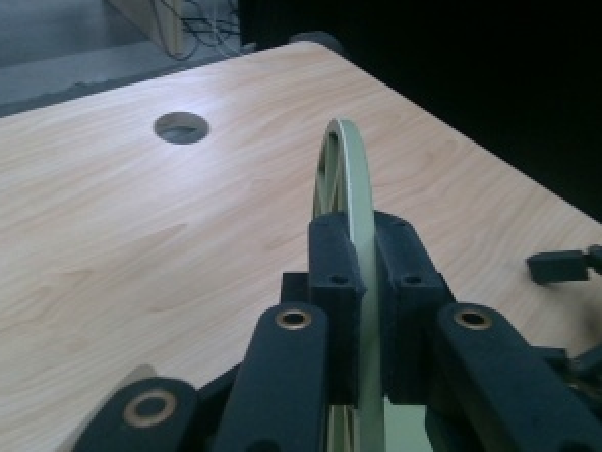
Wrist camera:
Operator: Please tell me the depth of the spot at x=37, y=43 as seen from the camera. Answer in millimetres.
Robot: The camera is 1554 mm from the spot at x=37, y=43.
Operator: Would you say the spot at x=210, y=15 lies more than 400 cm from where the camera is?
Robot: No.
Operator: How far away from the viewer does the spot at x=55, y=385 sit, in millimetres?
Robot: I'd say 240 mm.
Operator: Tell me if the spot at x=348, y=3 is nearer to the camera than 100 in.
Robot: Yes.
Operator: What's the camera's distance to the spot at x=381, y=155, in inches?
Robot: 16.8 in from the camera.
